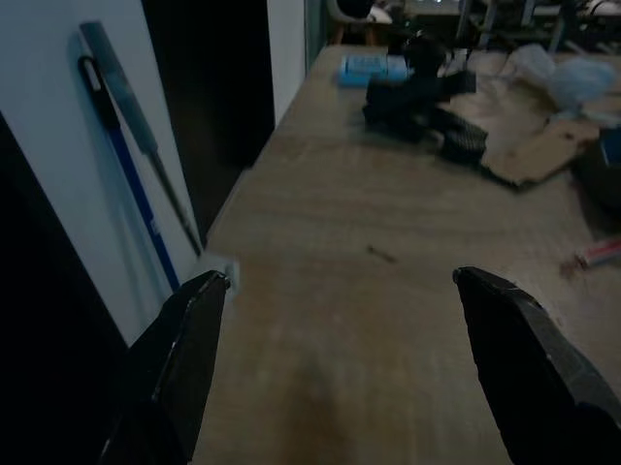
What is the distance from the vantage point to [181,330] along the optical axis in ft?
0.248

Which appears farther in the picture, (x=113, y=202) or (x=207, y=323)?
(x=113, y=202)

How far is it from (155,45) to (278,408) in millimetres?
809

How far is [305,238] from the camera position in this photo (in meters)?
0.237

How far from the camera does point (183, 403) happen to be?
0.073 m

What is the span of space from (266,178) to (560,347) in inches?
9.71

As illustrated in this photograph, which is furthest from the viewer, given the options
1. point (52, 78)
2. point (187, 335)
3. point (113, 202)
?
point (113, 202)

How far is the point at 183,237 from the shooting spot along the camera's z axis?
0.899 meters

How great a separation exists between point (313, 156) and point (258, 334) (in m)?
0.181

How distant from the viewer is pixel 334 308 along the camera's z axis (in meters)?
0.194

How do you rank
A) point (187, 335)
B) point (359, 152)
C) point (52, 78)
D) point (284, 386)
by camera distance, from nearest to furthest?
point (187, 335) < point (284, 386) < point (359, 152) < point (52, 78)

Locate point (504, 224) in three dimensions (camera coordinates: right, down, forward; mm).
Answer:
(119, -4, 250)

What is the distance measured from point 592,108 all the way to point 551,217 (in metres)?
0.214

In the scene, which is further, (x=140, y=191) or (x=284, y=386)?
(x=140, y=191)

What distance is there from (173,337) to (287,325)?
0.115m

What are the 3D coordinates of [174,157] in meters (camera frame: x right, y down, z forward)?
(-0.300, -0.158, 0.860)

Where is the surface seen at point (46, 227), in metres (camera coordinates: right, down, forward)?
(-0.358, -0.005, 0.532)

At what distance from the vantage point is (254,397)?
15.8 centimetres

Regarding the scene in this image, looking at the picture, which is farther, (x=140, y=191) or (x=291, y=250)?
(x=140, y=191)

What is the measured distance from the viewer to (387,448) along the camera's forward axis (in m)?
0.143

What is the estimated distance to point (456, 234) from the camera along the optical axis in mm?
241

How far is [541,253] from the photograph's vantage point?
8.98 inches
